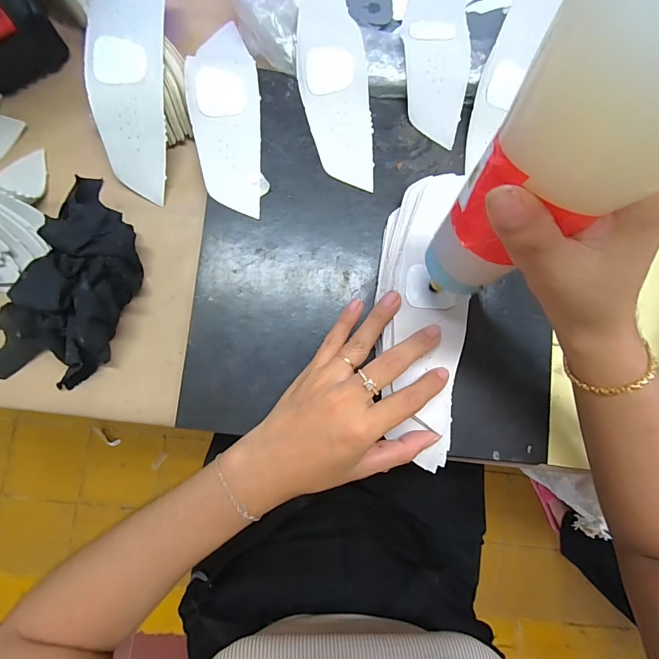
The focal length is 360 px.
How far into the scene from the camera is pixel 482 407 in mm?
299

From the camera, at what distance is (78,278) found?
267 millimetres

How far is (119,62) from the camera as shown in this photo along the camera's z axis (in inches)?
11.01

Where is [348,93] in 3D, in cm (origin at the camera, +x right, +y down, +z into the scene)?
(1.6, -20.0, 30.7)

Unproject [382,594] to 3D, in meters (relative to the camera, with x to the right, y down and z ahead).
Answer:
(0.049, 0.244, 0.334)

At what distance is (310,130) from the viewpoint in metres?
0.309

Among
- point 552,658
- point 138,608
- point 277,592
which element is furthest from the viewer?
point 552,658

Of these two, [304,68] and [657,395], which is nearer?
[657,395]

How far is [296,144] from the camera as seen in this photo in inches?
12.12

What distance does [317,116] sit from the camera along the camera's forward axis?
0.308 meters

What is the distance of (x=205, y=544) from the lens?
9.81 inches

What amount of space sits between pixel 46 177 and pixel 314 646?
0.416 metres

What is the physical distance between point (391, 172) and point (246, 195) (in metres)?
0.124

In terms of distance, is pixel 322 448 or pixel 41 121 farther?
pixel 41 121

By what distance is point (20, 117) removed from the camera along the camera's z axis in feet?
1.051

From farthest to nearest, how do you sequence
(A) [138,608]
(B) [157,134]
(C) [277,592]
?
(C) [277,592], (B) [157,134], (A) [138,608]

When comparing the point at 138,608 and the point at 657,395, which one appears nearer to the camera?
the point at 657,395

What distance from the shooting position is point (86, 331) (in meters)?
0.265

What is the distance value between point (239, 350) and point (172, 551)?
0.144 meters

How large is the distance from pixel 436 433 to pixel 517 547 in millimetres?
1057

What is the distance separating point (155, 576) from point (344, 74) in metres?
0.406

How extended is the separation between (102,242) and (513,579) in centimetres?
128.8

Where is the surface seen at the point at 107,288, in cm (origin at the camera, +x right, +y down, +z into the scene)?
(-16.9, -3.2, 27.8)
